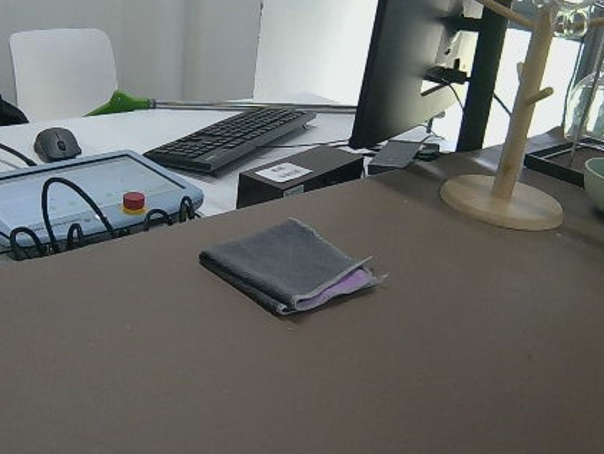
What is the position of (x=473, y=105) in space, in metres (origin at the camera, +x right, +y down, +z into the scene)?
(0.273, -0.195, 1.077)

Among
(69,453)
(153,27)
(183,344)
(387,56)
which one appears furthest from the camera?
(153,27)

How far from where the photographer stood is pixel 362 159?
3.599 feet

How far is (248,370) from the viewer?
0.49 m

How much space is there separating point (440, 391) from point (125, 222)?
49.9cm

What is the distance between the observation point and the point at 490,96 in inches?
42.26

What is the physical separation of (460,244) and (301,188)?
0.29m

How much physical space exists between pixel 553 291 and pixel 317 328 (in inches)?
10.25

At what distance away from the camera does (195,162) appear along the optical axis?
1.10m

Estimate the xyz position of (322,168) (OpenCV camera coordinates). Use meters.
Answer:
(0.032, -0.090, 1.021)

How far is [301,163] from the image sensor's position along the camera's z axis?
1024mm

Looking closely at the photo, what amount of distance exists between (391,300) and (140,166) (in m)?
0.56

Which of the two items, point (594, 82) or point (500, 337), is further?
point (594, 82)

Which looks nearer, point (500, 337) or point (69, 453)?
point (69, 453)

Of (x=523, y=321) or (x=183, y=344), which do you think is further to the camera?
(x=523, y=321)

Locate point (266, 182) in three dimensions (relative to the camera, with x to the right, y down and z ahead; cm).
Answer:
(-5.0, -6.3, 93.8)

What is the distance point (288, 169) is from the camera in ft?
3.27

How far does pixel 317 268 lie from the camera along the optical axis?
24.42 inches

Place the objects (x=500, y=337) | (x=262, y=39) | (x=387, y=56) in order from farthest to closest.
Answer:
(x=262, y=39)
(x=387, y=56)
(x=500, y=337)

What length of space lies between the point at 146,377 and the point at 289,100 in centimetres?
123.0

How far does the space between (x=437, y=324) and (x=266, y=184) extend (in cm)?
41.7

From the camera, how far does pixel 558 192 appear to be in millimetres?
938

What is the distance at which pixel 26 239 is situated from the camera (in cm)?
75.1
